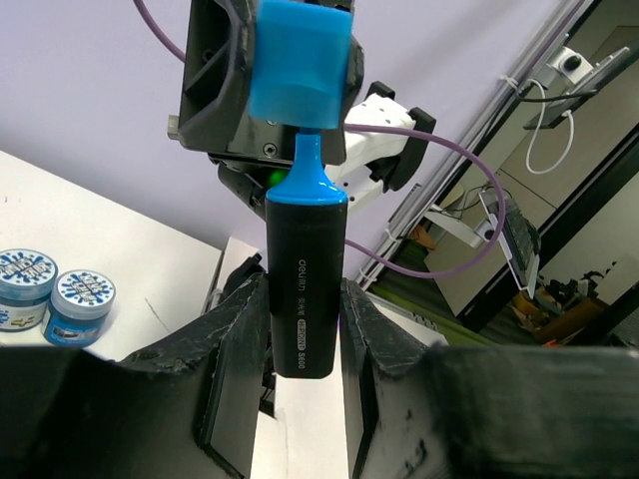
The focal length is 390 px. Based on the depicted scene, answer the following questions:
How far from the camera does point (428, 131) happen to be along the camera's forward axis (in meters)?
0.468

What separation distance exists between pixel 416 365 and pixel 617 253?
424.0cm

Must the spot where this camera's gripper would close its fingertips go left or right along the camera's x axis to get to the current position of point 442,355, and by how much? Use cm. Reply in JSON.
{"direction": "right", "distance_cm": 1.7}

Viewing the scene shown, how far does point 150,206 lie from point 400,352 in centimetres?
79.3

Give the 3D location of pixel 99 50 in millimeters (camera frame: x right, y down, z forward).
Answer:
(-365, -320, 643)

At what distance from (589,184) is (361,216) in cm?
287.8

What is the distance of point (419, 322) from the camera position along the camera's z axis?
3.294ft

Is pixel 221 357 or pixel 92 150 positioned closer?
pixel 221 357

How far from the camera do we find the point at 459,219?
2.761ft

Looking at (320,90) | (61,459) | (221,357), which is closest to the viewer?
(61,459)

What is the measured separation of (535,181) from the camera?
3.240 m

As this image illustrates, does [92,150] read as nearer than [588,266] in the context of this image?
Yes

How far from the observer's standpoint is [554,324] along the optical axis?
12.271ft

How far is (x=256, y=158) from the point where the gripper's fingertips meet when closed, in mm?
77

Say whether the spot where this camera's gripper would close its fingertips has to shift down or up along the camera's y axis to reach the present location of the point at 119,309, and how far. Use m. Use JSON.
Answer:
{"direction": "down", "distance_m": 0.075}

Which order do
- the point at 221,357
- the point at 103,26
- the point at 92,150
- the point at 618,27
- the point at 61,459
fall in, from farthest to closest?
1. the point at 618,27
2. the point at 92,150
3. the point at 103,26
4. the point at 221,357
5. the point at 61,459

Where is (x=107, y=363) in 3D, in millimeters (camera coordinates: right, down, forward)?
(-18, 10, 33)

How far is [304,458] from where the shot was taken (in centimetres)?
41.0

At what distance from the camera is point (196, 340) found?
0.266 feet

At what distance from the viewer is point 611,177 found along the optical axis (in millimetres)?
2846

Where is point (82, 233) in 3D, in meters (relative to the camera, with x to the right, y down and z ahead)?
(-0.376, -0.016, 0.616)

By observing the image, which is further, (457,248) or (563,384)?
(457,248)

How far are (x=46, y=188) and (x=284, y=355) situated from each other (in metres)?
0.734

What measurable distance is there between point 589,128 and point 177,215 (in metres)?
3.354

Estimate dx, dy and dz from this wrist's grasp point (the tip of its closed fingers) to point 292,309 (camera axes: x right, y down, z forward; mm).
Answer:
(-2, 3, -35)

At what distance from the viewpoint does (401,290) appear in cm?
326.2

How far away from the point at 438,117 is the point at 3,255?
0.680m
